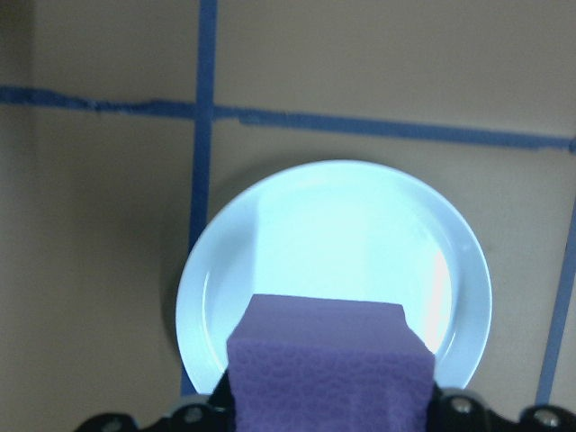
Operator: What depth would a depth sensor at the camera report for the purple block seen at 328,361 in mm? Tell me briefly.
Robot: 117 mm.
Operator: Could you estimate how much farther pixel 523,318 is from the camera than pixel 291,55 in mm? Answer in a sentence.
Robot: It's 37 mm deeper.
Operator: For this image, determine the depth of the pale blue plate seen at 463,271. Use mm. Tell me briefly.
Robot: Around 261 mm.
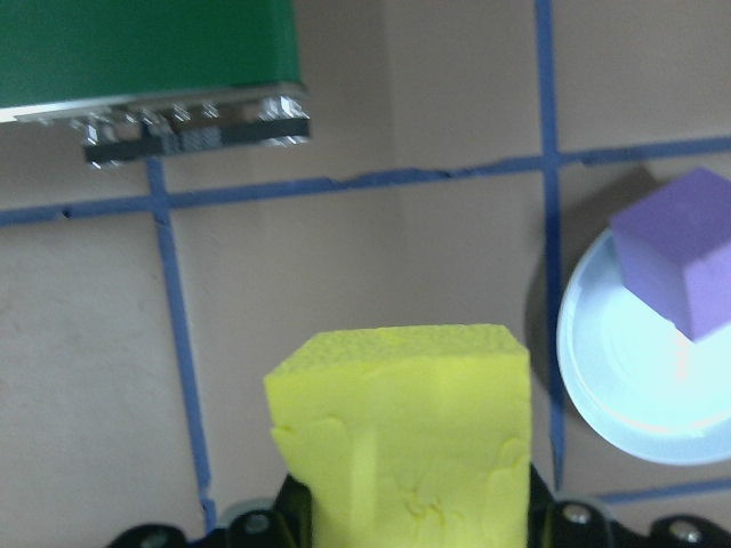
Operator: What depth would a depth sensor at the camera report for the pale blue plate seen at 617,387 in mm? Tell me briefly.
Robot: 348 mm.
Operator: Could you estimate how much farther pixel 280,289 is from the camera than pixel 131,91 in mm? Answer in a sentence.
Robot: It's 92 mm deeper.
Operator: For this image, determine the depth of pixel 170,239. Use mm. Tell me briefly.
Robot: Around 331 mm.
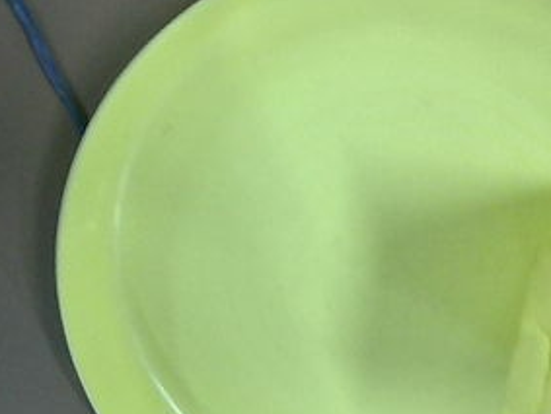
Operator: What depth would a depth sensor at the camera report for the yellow plate seen at 326,271 in mm? Tell me briefly.
Robot: 256 mm.
Operator: For this image, determine the depth of pixel 308,111. Use mm. Tell me briefly.
Robot: Around 239 mm.
